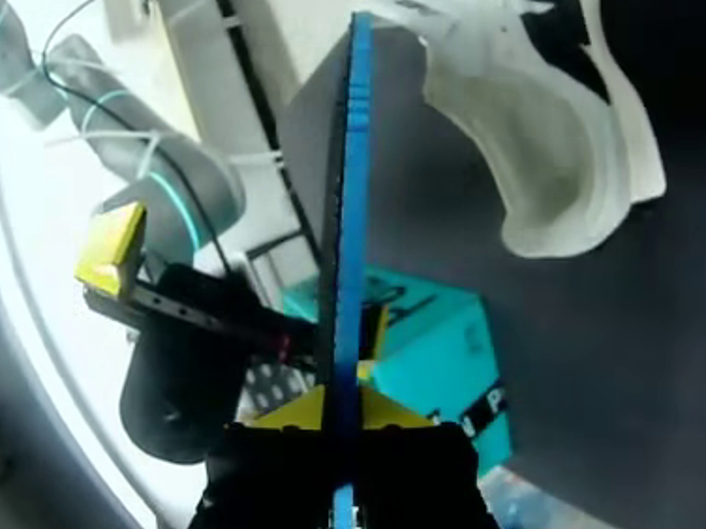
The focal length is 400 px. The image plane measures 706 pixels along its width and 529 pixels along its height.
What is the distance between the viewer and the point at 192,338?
0.652 feet

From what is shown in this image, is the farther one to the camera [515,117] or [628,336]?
[628,336]

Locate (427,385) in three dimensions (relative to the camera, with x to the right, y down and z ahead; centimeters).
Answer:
(8.4, 13.9, 43.3)

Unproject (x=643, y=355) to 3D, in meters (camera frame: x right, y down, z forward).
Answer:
(0.253, 0.084, 0.273)

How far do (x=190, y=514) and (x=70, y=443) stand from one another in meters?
1.495

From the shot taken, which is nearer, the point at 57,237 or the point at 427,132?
the point at 427,132

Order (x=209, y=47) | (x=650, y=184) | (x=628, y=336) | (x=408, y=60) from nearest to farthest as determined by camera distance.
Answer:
(x=650, y=184) < (x=628, y=336) < (x=408, y=60) < (x=209, y=47)

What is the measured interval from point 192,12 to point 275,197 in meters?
1.829

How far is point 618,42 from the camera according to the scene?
0.186 meters

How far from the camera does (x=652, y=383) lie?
26.9cm

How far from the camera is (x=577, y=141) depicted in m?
0.186

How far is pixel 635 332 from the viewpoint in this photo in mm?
274

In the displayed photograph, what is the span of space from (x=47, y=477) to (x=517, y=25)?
371.5cm

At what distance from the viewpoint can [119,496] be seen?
7.496ft

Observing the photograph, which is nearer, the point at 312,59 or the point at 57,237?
the point at 312,59

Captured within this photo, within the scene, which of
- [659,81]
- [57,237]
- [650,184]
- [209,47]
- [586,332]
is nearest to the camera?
[659,81]

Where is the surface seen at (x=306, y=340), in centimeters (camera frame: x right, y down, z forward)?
(-2.5, 4.2, 21.7)

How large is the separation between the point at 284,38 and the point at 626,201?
2.663 m

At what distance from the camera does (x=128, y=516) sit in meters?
2.302

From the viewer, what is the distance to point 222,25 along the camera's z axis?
2.838 m

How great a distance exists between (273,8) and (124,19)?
4.641ft

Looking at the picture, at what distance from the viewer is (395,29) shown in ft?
1.232

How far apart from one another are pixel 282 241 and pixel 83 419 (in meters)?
2.229
